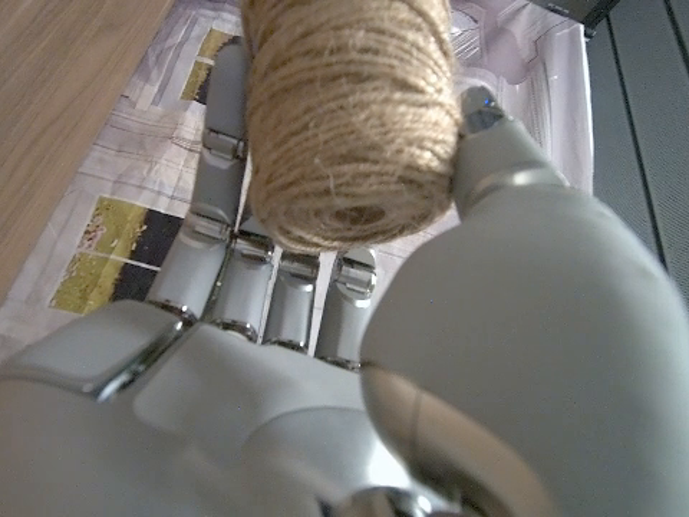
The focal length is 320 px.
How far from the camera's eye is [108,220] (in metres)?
0.40

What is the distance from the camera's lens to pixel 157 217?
0.42 meters

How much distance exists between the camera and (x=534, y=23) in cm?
77.6

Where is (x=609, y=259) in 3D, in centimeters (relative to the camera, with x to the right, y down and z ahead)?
(3.9, 0.0, 5.1)

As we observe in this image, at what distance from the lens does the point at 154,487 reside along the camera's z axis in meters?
0.04

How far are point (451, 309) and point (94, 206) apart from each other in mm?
506

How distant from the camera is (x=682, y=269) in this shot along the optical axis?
1145 mm

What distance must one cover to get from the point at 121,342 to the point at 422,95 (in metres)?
0.09

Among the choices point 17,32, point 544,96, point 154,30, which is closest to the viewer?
point 17,32

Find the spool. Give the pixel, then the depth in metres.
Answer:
[346,115], 0.078 metres

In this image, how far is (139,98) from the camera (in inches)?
19.18

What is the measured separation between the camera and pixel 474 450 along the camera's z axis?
4.6 cm

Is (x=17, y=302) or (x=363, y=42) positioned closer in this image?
(x=363, y=42)

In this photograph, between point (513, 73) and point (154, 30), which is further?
point (513, 73)

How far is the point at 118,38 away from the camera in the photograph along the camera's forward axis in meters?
0.44

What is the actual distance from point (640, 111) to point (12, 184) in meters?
1.96

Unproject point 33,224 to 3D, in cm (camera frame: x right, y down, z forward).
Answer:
(-38.1, -3.8, 35.9)

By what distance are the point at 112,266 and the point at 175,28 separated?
424 mm
